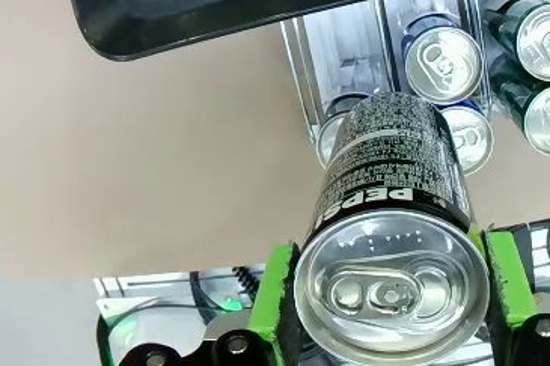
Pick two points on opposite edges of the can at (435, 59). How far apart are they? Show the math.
Actual span ≈ 5.2 cm
Edges: (404, 59), (482, 59)
Span in the image = 482 - 404 = 78 px
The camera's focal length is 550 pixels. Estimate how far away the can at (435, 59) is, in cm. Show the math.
Depth = focal length × actual span / span in the image = 550 × 5.2 / 78 = 36.7 cm
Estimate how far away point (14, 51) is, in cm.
51.3
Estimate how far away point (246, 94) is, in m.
0.514
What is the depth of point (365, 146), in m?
0.174
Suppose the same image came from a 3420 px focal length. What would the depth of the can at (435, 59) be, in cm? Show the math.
Depth = focal length × actual span / span in the image = 3420 × 5.2 / 78 = 228.0 cm
